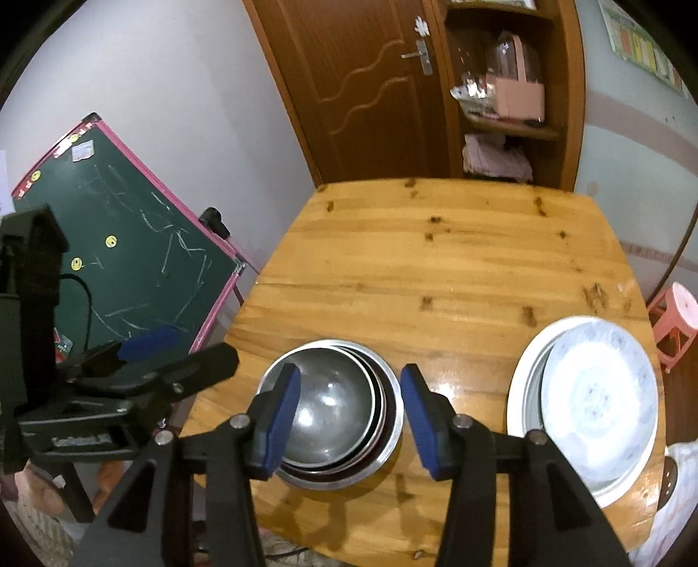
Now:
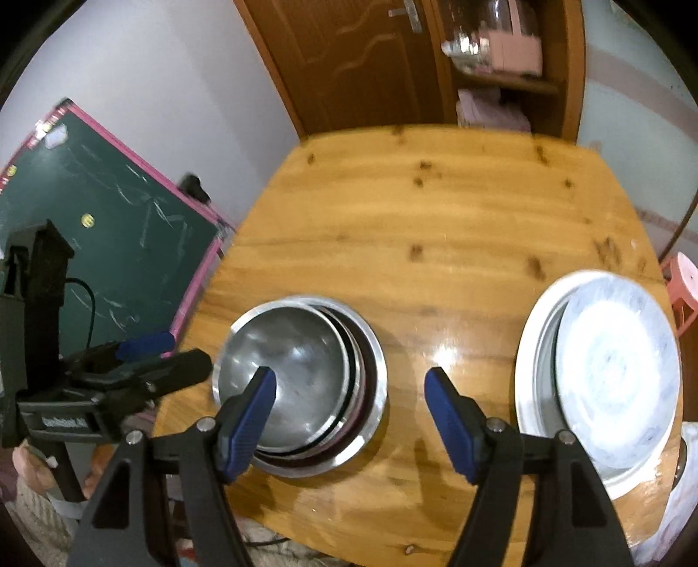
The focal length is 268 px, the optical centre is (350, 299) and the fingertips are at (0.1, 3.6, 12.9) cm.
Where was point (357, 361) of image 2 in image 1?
[381, 395]
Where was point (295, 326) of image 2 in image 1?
[325, 365]
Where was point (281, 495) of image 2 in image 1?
[303, 509]
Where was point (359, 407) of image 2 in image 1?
[379, 434]
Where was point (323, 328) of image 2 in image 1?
[353, 367]
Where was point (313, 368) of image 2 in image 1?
[339, 400]
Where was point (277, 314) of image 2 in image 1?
[308, 354]
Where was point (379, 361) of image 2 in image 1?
[397, 396]
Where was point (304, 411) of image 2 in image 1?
[330, 435]
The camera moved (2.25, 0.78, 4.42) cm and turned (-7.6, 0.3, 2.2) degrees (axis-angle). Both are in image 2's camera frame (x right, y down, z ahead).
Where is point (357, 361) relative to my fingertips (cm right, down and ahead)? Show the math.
Same point in image 1: (381, 395)
Lens distortion: too large to triangulate
Depth ≈ 17.9 cm
Right of the camera = (x − centre x) × depth / focal length = (357 − 350) × 17.9 / 268 = 0.5 cm
Down from the camera = (y − centre y) × depth / focal length = (361 − 299) × 17.9 / 268 = 4.1 cm
Offset = (right, down, depth) − fingertips = (0.5, 4.1, 17.9) − (0.1, 3.6, 12.9) = (0.4, 0.5, 5.0) cm
Between the fingers? no
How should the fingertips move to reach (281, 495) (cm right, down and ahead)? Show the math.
Same point in image 1: (303, 509)
Lens distortion: too large to triangulate
Depth ≈ 19.7 cm
Right of the camera ≈ -6.5 cm
Down from the camera ≈ 18.6 cm
Offset = (right, down, depth) − fingertips = (-6.5, 18.6, 19.7) − (0.1, 3.6, 12.9) = (-6.6, 15.0, 6.8) cm
Between the fingers? no
